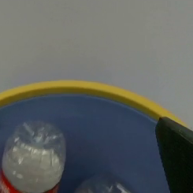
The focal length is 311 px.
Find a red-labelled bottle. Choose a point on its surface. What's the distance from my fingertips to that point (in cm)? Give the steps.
Where the fingertips would meet: pixel (64, 118), depth: about 14.9 cm
Red-labelled bottle: pixel (30, 173), depth: about 28.0 cm
Forward = object depth - fingertip depth = 28.0 - 14.9 = 13.1 cm
Right of the fingertips: about -3.2 cm
Down from the fingertips: about 6.6 cm
Total distance = sqrt(forward^2 + right^2 + down^2) = sqrt(13.1^2 + (-3.2)^2 + 6.6^2) = 15.0 cm
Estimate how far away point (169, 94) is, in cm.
37.9
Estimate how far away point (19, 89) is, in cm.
29.8
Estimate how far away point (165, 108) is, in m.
0.393
